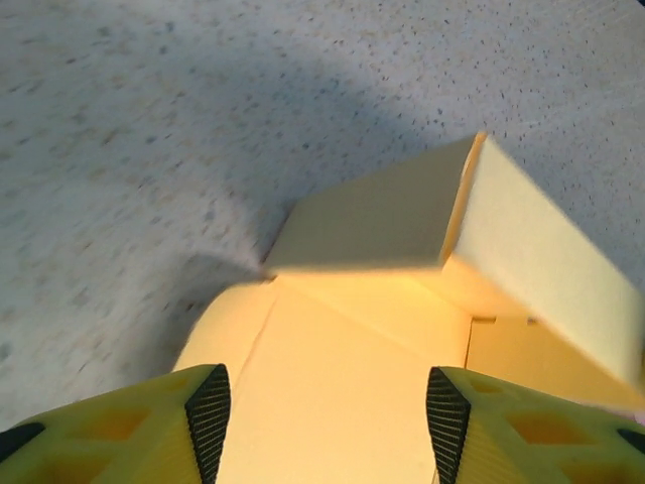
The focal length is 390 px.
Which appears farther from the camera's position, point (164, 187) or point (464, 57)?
point (464, 57)

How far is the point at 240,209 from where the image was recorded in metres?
0.179

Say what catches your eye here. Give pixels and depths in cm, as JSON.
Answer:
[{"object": "raised back wall", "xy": [544, 262], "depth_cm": 12.2}, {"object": "flat inner panel", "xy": [343, 383], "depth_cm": 19.6}]

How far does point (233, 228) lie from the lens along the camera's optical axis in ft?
0.578

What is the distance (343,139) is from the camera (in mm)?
214

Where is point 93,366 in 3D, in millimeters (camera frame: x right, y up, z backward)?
(-84, -46, -143)

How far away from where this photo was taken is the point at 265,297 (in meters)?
0.178

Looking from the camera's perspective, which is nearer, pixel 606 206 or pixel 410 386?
pixel 410 386

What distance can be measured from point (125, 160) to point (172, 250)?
0.131 feet

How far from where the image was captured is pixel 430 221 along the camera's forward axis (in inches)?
4.26

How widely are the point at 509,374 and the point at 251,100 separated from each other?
19.9 centimetres

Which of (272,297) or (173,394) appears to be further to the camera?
(272,297)

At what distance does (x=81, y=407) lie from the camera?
0.068 meters

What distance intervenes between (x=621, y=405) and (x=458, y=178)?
141 millimetres

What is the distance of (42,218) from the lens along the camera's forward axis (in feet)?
0.456

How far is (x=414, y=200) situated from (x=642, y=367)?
12.9 centimetres

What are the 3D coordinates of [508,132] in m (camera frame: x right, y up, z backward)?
(0.142, 0.083, -0.299)

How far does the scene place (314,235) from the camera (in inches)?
6.32
